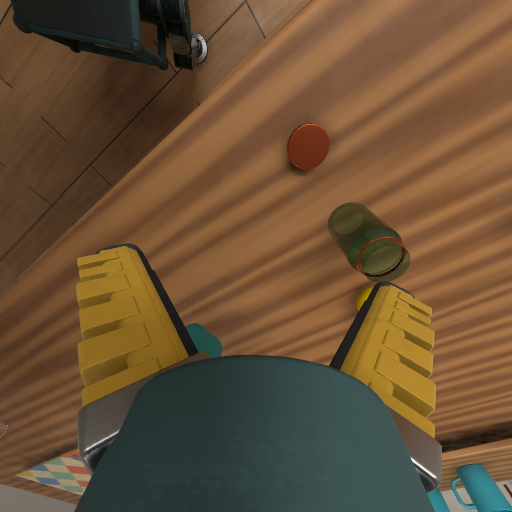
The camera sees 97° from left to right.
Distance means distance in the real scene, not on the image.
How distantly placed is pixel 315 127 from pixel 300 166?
5.1 cm

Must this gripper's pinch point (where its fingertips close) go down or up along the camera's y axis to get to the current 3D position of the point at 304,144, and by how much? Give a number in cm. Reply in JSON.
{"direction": "up", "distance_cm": 17.0}

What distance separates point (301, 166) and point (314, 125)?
5.3 centimetres

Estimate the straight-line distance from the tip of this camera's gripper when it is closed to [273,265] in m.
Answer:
0.314

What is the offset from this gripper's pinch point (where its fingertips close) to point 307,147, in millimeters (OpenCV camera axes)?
(70, -167, 194)

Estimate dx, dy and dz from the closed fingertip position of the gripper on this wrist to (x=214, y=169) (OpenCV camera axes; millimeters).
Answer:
(-64, -148, 225)

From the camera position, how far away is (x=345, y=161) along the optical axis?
33.4 cm

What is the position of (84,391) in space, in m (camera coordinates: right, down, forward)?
(-0.037, 0.029, 0.049)

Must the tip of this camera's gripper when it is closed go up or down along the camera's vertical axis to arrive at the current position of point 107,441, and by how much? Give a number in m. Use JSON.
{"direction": "down", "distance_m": 0.018}

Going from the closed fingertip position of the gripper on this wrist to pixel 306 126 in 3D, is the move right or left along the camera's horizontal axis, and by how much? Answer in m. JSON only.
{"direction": "right", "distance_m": 0.066}

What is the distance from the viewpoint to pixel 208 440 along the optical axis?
0.106ft

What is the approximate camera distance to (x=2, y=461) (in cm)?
94.5

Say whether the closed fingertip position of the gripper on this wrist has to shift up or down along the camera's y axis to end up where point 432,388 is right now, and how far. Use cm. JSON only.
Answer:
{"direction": "down", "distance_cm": 2.1}

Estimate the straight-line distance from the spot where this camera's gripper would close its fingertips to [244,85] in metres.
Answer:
0.293

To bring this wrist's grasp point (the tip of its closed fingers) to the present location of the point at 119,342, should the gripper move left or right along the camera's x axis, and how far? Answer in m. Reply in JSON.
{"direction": "left", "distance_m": 0.037}

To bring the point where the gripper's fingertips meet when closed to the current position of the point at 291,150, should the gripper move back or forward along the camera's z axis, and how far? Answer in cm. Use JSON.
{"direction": "forward", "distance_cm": 19.6}

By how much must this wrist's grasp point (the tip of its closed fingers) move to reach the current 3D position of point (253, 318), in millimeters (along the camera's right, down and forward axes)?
(-7, 123, 384)

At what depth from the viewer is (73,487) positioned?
40.08 inches

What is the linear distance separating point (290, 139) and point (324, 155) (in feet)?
0.175

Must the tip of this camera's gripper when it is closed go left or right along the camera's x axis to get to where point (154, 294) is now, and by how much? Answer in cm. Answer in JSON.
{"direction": "left", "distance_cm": 3.7}
